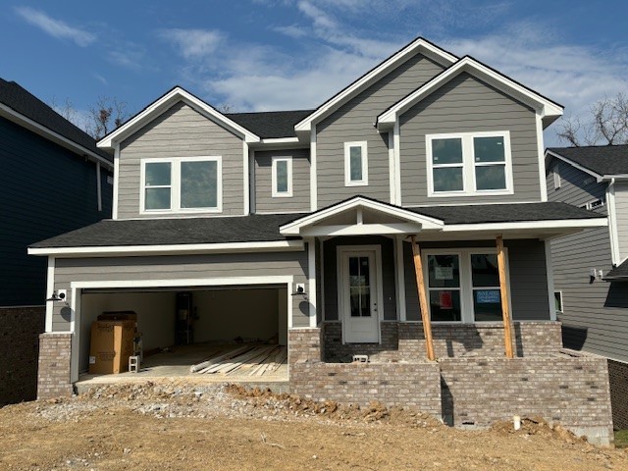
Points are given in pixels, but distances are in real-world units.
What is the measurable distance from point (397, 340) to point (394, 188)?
3.55 m

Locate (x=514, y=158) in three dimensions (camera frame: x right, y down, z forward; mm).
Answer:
(4683, -1798, 10477)

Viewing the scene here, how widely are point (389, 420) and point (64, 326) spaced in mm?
6775

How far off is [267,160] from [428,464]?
8512mm

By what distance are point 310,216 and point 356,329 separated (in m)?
3.61

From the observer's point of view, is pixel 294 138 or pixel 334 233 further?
pixel 294 138

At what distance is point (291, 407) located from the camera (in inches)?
317

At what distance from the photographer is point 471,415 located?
8430 mm

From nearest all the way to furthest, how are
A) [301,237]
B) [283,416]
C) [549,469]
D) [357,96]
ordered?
[549,469] → [283,416] → [301,237] → [357,96]

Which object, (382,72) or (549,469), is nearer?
(549,469)

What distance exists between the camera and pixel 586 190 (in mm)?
13828

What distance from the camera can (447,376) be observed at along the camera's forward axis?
857 cm

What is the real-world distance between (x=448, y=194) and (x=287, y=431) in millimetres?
6459

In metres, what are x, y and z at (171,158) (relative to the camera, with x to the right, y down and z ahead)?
(-3.74, -2.02, 11.77)

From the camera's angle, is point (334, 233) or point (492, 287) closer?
point (334, 233)

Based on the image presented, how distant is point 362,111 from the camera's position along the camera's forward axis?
11.4m

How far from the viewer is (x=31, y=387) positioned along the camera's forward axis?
11039mm

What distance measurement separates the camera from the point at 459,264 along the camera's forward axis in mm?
10633

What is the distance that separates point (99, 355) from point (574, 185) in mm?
14650

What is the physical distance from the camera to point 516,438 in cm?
763

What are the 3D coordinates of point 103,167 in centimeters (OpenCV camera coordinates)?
(-727, -236, 1552)

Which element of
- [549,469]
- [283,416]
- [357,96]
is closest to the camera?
[549,469]

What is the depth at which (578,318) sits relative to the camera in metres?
14.2
